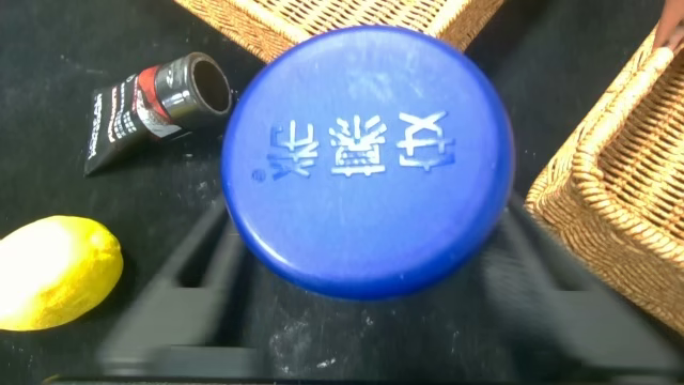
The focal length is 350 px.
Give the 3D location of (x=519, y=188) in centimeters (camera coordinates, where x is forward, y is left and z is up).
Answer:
(21.9, -11.4, 0.5)

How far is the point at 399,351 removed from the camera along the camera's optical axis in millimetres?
206

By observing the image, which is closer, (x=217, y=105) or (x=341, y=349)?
(x=341, y=349)

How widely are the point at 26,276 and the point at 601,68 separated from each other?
0.381 meters

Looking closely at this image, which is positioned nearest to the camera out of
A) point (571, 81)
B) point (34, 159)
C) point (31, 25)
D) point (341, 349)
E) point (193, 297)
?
point (193, 297)

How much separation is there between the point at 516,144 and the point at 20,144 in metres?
0.391

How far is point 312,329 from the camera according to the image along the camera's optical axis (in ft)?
0.709

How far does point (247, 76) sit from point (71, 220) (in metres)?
0.158

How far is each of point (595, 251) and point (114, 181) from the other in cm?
32.3

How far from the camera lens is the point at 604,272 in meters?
0.190

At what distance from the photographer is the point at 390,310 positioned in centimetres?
21.2

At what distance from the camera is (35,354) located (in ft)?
0.777

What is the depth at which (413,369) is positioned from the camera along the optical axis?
0.202 metres

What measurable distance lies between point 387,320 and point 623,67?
0.742ft

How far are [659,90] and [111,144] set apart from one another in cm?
37.5

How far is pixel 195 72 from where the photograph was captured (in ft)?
0.753

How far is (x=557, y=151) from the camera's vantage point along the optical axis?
221mm

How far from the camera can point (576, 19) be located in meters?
0.243

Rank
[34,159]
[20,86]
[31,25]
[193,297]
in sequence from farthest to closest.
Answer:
[31,25], [20,86], [34,159], [193,297]

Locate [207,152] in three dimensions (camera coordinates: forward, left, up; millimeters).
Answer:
(262, 100, 33)

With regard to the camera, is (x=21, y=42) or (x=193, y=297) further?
(x=21, y=42)

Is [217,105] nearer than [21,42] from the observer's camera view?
Yes

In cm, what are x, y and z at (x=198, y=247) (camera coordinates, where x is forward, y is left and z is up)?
(8.5, 3.5, -1.3)
